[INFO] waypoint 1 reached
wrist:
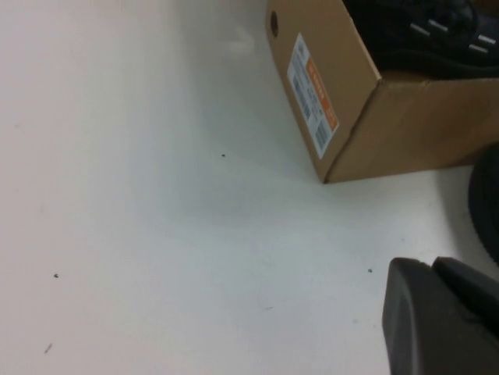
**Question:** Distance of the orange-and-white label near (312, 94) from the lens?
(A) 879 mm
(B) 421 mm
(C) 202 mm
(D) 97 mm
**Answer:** (B) 421 mm

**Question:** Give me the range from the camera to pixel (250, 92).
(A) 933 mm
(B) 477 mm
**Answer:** (B) 477 mm

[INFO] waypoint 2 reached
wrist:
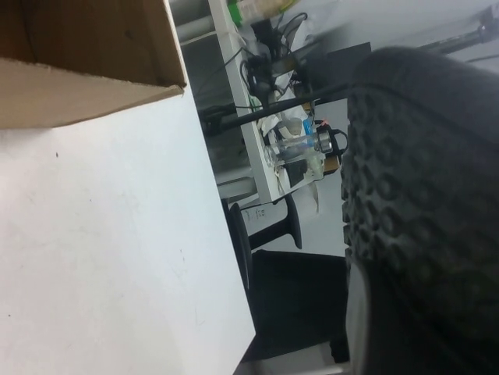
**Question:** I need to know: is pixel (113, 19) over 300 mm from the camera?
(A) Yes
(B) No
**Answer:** (A) Yes

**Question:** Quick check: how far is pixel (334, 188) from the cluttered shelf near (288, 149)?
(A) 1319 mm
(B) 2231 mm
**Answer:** (A) 1319 mm

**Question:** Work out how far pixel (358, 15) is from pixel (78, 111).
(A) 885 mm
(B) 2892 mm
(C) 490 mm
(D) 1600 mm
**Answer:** (D) 1600 mm

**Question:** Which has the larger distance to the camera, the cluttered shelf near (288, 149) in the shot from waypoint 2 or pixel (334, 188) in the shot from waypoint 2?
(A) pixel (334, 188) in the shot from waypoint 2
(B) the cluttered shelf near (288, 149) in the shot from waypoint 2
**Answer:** (A) pixel (334, 188) in the shot from waypoint 2

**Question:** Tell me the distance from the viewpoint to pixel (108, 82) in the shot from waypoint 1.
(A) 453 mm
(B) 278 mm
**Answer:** (A) 453 mm

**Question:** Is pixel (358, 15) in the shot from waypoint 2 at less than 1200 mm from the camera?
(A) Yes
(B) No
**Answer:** (B) No

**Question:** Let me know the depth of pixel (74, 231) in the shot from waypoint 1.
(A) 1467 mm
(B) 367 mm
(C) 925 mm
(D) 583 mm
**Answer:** (B) 367 mm

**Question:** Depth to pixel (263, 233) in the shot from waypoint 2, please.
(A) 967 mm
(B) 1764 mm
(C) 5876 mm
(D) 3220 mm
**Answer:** (B) 1764 mm

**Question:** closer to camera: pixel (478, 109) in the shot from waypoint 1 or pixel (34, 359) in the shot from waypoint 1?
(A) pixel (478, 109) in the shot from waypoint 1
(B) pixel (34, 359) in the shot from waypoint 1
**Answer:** (B) pixel (34, 359) in the shot from waypoint 1

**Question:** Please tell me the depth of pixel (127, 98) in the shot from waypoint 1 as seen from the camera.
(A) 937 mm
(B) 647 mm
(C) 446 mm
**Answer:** (C) 446 mm

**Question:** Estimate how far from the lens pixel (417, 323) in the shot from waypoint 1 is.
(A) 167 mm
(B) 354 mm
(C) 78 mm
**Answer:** (C) 78 mm

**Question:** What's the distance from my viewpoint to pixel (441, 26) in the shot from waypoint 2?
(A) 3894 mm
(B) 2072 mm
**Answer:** (B) 2072 mm

